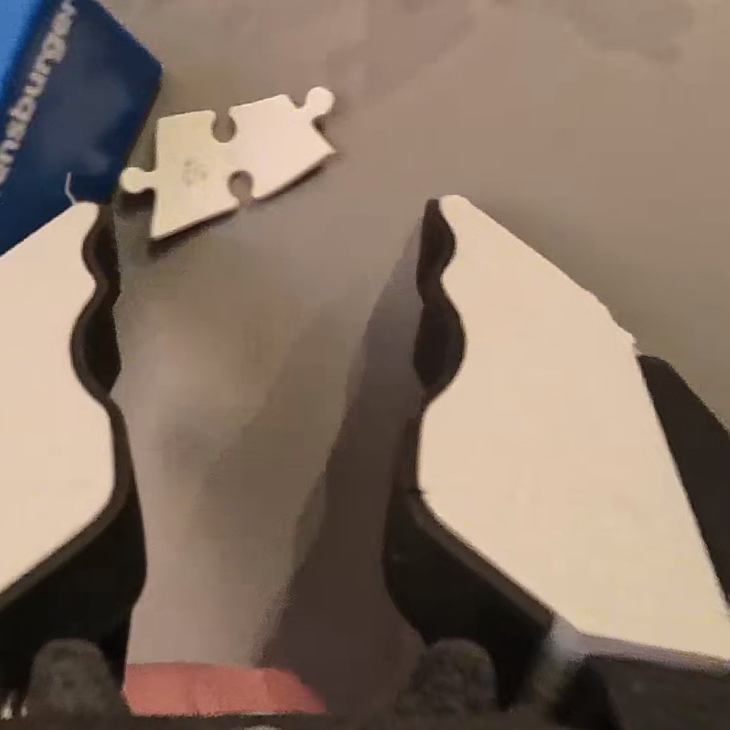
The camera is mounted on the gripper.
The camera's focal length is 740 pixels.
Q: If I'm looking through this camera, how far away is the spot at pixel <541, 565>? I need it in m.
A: 0.072 meters from the camera.
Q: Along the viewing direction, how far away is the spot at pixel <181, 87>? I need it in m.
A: 0.145 meters or so.
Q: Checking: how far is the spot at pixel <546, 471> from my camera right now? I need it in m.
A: About 0.080 meters.
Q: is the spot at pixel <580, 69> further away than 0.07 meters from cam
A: yes
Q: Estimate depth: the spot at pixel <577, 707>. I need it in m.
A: Around 0.069 meters.
